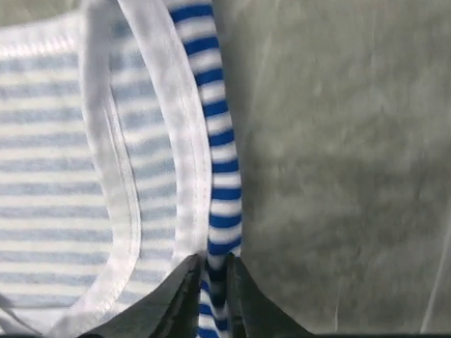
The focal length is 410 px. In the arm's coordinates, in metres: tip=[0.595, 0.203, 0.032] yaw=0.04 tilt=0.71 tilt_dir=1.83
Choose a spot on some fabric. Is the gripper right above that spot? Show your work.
Fabric: pixel (63, 157)
Spot straight below the gripper: (213, 264)
Gap right in the picture: about -0.062 m
Gap up in the picture: about 0.038 m
Picture right, in the arm's axes = (cos(yaw), sin(yaw)) = (cos(0.04), sin(0.04)) = (0.999, 0.040)
Picture up, in the arm's axes = (-sin(yaw), cos(yaw)) = (-0.040, 0.999)
Move = gap right * picture right + gap up * picture up = -0.062 * (0.999, 0.040) + 0.038 * (-0.040, 0.999) = (-0.063, 0.035) m
New position = tip + move = (0.595, 0.203) + (-0.063, 0.035) = (0.532, 0.238) m
Length of the move = sqrt((-0.063)^2 + 0.035^2) = 0.072 m
Lined up (within 0.02 m)? 0.072 >= 0.02, so no
